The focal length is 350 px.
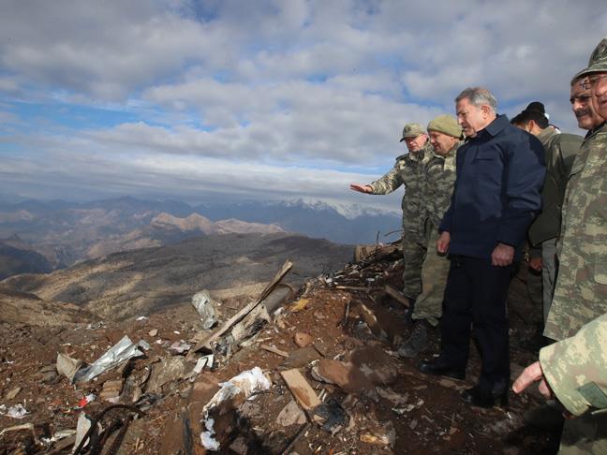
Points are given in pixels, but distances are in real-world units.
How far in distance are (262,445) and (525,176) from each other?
10.2 ft

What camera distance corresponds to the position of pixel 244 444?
295 centimetres

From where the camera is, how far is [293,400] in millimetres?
3270

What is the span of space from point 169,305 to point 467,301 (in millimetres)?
17002

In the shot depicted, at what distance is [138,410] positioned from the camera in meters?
3.71

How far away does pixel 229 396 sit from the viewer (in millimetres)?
3468

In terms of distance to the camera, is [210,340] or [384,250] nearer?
[210,340]

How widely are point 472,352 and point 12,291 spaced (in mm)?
17606

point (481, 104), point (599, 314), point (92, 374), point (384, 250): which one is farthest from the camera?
point (384, 250)

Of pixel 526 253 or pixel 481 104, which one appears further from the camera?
pixel 526 253

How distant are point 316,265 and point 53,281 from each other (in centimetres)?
1971

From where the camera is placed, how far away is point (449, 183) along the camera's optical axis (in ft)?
13.1

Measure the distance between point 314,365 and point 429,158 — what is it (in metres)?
2.81

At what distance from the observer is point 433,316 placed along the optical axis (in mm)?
3990

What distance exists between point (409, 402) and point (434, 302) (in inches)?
46.1

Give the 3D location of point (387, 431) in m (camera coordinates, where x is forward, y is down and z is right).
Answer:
(2.91, 1.67, 0.68)

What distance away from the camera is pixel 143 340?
582 centimetres

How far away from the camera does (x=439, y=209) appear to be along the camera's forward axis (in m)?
4.00

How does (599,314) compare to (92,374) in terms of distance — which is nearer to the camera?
(599,314)

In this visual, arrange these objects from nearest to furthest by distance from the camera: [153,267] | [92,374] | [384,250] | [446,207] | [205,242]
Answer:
[446,207]
[92,374]
[384,250]
[153,267]
[205,242]

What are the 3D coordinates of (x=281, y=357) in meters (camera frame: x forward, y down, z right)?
(4.15, 1.52, -0.26)

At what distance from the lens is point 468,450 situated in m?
2.72

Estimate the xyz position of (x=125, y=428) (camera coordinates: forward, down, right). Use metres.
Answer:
(3.50, 1.99, -1.77)
